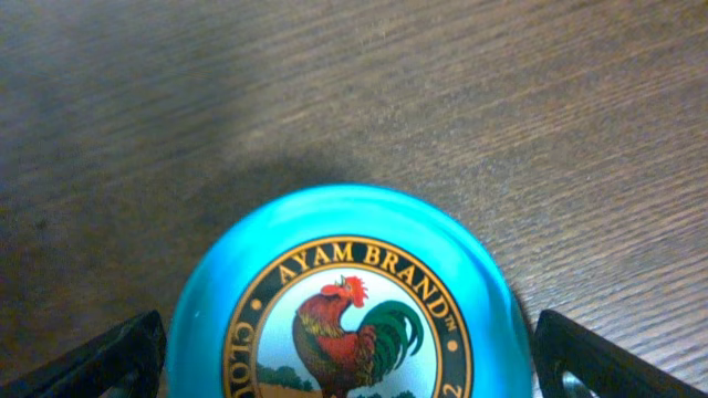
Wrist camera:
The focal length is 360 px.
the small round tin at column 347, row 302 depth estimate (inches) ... 3
